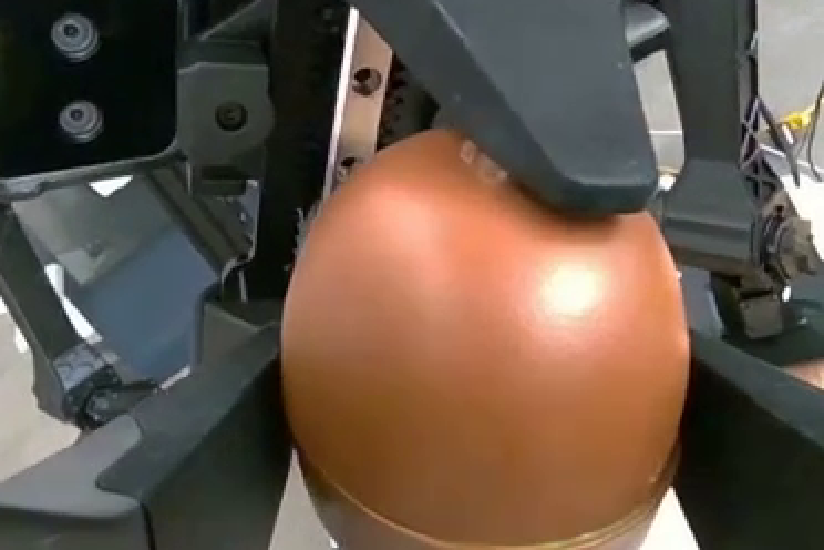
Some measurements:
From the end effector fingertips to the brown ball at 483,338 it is 3.8 cm.
